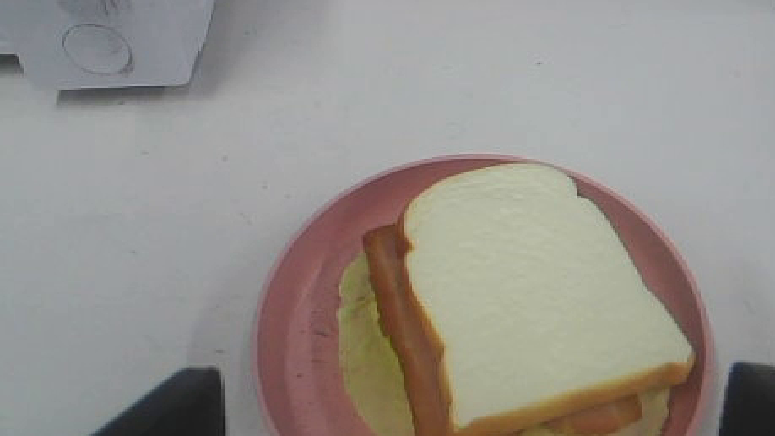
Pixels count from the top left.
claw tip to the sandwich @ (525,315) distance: 9.8 in
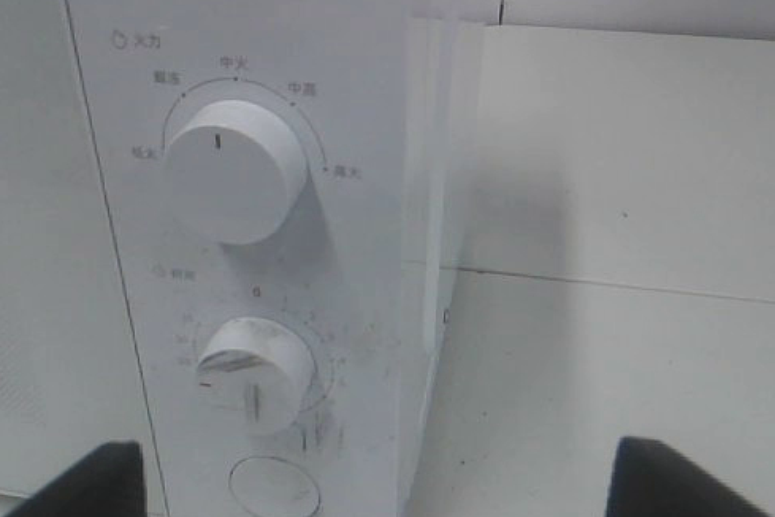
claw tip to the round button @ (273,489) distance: 7.5 in
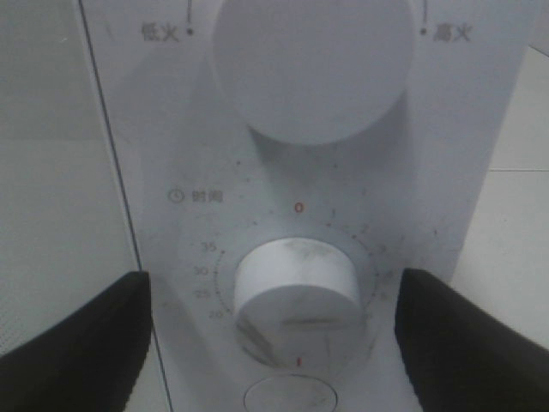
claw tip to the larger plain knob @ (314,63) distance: 2.7 in
